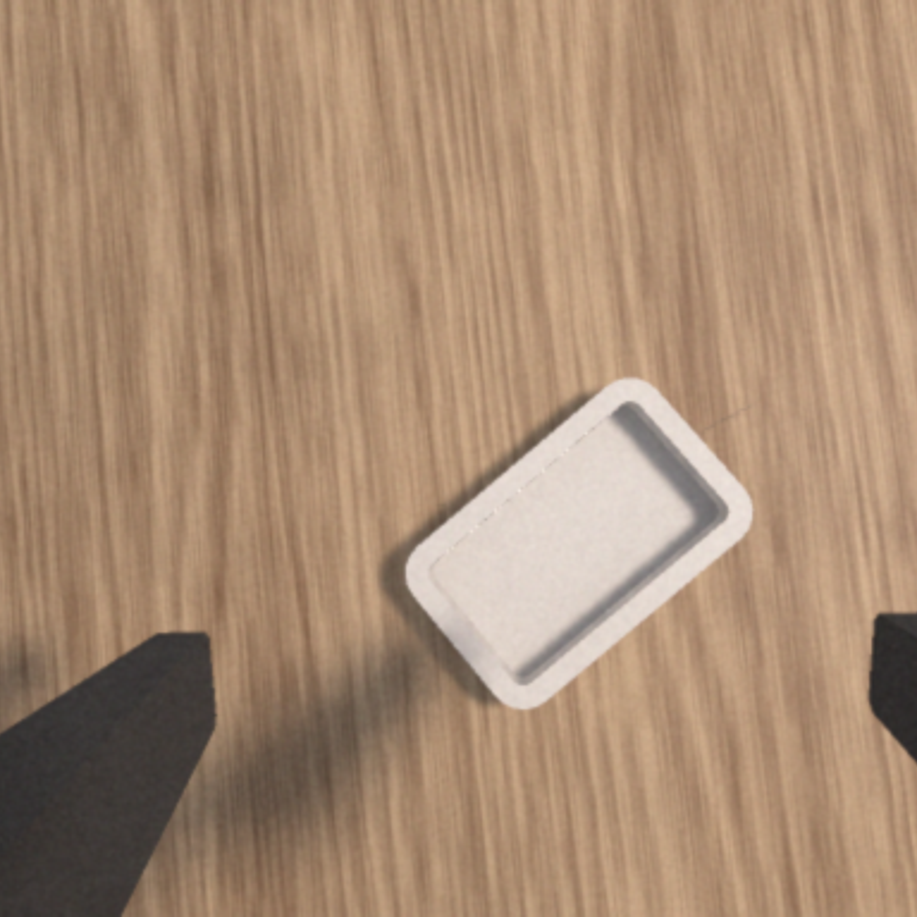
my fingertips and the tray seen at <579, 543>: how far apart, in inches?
It measures 5.0 inches.

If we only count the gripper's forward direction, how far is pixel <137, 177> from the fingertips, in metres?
0.167 metres.

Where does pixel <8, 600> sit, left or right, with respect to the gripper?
Pixel <8, 600>? left.

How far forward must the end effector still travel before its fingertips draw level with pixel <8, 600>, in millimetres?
Pixel <8, 600> is 136 millimetres ahead.

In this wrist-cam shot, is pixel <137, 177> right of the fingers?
No

